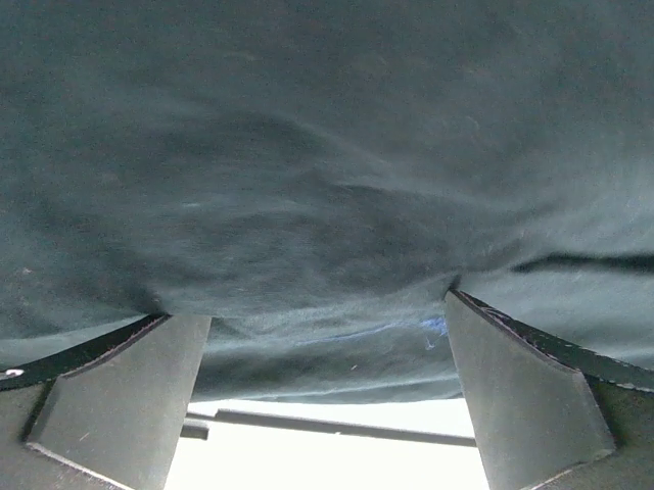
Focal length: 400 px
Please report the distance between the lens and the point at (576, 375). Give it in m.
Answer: 0.072 m
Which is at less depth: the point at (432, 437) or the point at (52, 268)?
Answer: the point at (52, 268)
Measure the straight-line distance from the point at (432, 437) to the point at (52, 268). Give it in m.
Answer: 0.314 m
